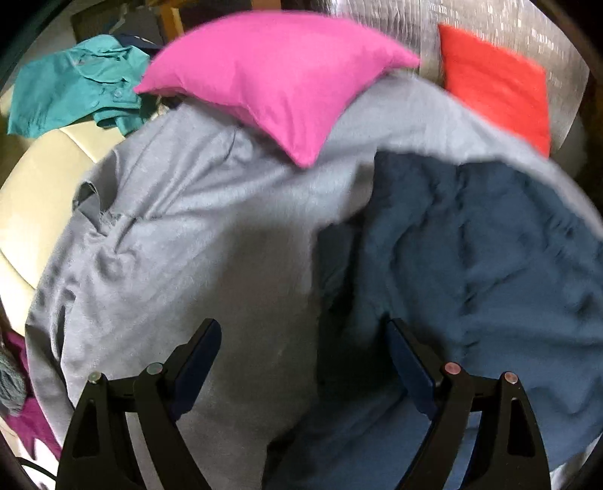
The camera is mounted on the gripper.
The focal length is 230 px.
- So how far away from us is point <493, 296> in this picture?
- Around 4.4 in.
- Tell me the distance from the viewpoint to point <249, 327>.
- Around 7.1 in.
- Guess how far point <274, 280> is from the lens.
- Around 7.9 in.
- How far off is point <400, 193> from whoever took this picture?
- Around 6.4 in.
